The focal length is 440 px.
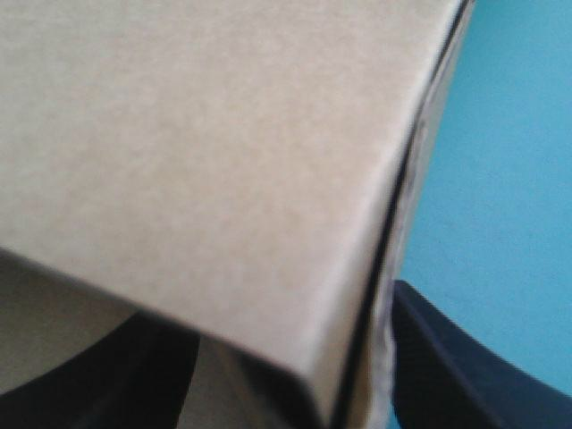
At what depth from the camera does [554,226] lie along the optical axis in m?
0.249

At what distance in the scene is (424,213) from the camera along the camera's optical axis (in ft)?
0.865

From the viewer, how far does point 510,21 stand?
31.3 cm

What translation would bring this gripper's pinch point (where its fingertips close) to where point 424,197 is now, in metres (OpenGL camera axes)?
(0.083, 0.030, -0.146)

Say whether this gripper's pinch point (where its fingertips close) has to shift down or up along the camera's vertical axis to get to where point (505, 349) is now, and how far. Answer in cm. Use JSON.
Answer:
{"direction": "down", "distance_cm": 4.7}

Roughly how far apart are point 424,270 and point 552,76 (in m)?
0.159

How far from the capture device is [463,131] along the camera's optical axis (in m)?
0.283

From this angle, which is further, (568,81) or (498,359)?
(568,81)

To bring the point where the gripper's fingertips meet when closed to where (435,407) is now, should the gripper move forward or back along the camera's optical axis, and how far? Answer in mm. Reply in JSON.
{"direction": "back", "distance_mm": 39}

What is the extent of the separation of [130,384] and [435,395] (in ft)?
0.180

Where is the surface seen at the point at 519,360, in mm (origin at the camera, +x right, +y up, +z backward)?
(117, -83, -222)

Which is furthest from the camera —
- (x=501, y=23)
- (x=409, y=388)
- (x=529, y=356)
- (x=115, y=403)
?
(x=501, y=23)

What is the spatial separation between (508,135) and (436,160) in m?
0.047

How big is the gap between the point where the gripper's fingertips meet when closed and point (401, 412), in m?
0.037

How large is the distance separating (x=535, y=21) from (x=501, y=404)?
321 millimetres

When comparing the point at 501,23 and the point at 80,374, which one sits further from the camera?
the point at 501,23

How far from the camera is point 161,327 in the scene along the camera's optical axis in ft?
0.305

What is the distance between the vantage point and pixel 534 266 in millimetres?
241

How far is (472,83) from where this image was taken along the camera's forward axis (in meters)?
0.297

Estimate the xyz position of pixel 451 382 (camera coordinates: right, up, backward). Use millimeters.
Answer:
(28, -32, -75)

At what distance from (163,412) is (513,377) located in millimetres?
68

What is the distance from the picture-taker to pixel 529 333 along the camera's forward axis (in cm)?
22.7

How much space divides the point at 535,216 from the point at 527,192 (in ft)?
0.050

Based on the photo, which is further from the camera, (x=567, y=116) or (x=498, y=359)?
(x=567, y=116)

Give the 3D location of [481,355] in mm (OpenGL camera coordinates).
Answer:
(37, -30, -83)

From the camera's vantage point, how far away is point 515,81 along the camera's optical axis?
29.3 centimetres

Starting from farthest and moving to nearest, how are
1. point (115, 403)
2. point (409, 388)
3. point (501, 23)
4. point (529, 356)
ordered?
1. point (501, 23)
2. point (529, 356)
3. point (409, 388)
4. point (115, 403)
